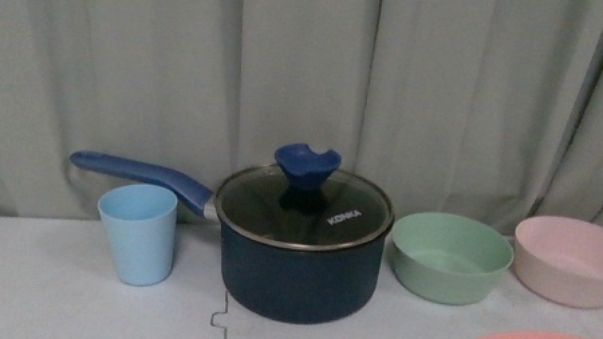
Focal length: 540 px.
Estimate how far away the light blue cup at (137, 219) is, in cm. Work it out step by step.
Real size ≈ 10.5 cm
Opposite edges: (137, 184), (137, 284)
Size in pixels = 284 - 184 = 100 px
Distance = focal length * real size / size in pixels = 540 * 10.5 / 100 = 56.7 cm
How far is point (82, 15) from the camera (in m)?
0.510
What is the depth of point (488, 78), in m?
0.531
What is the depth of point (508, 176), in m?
0.597
